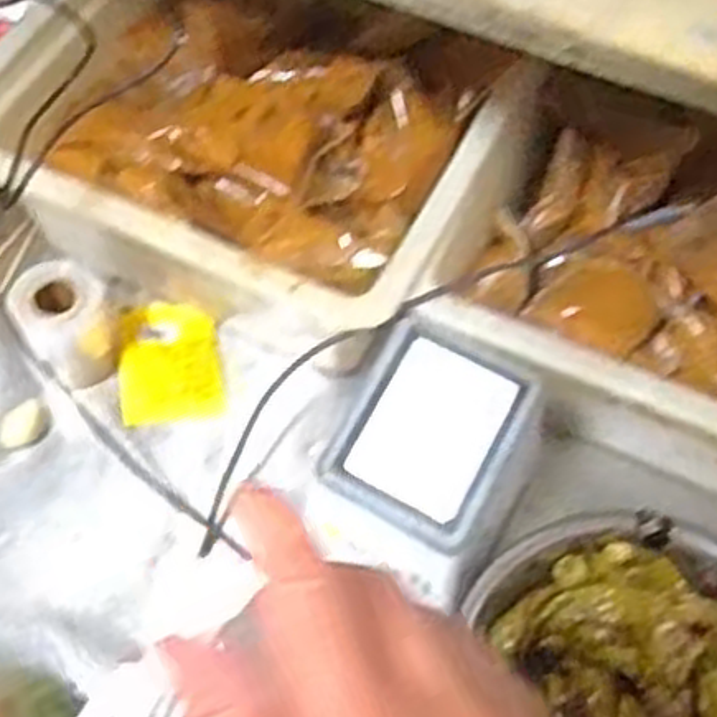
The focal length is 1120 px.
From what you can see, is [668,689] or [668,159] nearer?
[668,689]

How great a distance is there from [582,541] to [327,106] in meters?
0.29

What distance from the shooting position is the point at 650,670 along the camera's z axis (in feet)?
1.92

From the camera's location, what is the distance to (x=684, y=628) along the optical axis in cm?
58.0

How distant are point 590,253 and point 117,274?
11.79 inches

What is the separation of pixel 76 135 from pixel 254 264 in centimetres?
14.6

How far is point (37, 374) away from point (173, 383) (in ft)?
0.27

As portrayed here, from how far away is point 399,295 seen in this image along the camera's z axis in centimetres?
59.5

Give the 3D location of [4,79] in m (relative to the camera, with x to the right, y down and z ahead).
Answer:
(-0.209, -0.164, 0.646)

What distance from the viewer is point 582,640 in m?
0.59

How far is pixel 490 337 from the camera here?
1.942 feet

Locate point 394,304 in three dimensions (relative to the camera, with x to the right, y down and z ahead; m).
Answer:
(0.019, -0.029, 0.594)

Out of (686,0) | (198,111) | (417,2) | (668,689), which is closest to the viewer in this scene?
(686,0)

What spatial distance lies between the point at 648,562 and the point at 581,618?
1.79 inches

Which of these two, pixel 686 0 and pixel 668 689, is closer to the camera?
pixel 686 0

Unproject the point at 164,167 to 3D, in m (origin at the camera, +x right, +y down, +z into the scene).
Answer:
(-0.112, -0.110, 0.634)

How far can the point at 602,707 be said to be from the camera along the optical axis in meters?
0.59

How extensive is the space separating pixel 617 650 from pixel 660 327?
19.8 cm

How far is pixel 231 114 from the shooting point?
640mm

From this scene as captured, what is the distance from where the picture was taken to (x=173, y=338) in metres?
0.70

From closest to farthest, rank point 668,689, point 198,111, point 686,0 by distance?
1. point 686,0
2. point 668,689
3. point 198,111

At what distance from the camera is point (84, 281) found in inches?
25.70

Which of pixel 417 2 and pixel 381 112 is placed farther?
pixel 381 112
